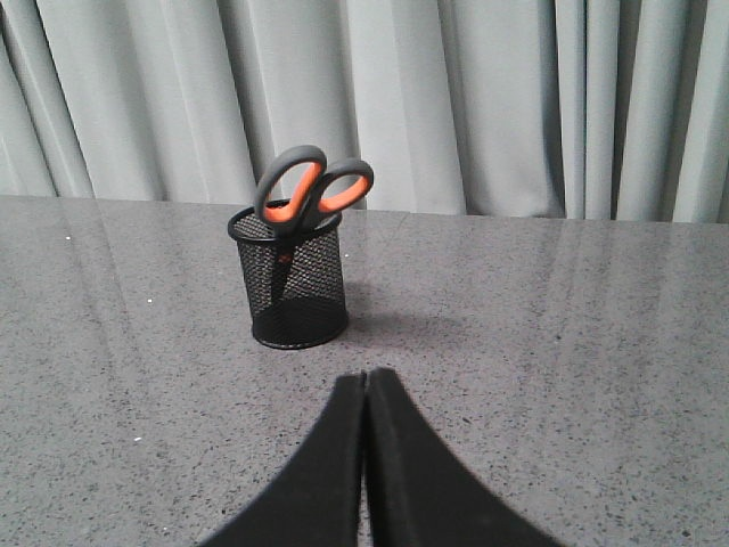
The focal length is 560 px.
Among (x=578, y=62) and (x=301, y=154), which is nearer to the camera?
(x=301, y=154)

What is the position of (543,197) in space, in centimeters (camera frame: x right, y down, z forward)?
(21.3, -7.8, 68.0)

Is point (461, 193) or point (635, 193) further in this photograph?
point (461, 193)

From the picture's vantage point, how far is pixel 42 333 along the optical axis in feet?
1.605

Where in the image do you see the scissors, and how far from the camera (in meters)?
(310, 194), 0.363 meters

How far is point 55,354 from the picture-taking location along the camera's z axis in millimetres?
457

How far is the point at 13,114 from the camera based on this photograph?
2.678ft

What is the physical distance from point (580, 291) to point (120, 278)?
0.454m

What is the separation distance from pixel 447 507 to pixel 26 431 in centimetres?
39.6

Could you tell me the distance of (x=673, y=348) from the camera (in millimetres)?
407

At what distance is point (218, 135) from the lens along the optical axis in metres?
0.743

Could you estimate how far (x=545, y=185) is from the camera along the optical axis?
2.204 feet

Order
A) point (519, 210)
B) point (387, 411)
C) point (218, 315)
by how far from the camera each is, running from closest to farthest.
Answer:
point (387, 411)
point (218, 315)
point (519, 210)

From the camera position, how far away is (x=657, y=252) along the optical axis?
0.547 m

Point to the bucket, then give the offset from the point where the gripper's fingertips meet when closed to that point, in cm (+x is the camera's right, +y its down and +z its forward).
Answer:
(289, 285), offset (-6.0, -1.4, 30.4)

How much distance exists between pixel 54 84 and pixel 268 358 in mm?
591

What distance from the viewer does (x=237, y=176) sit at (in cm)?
76.8

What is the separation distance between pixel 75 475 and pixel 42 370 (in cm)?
13.7

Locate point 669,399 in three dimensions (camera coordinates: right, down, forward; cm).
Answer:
(19.1, 8.8, 35.9)
